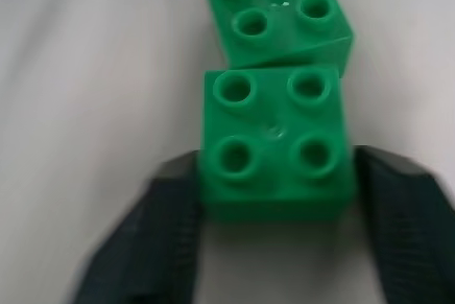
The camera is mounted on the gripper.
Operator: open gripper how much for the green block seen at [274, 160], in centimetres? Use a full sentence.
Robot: The real-world width of the green block seen at [274, 160] is close to 3.1 cm.
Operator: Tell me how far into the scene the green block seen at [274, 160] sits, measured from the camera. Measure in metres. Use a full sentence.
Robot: Seen from the camera, the green block seen at [274, 160] lies at a depth of 0.087 m.
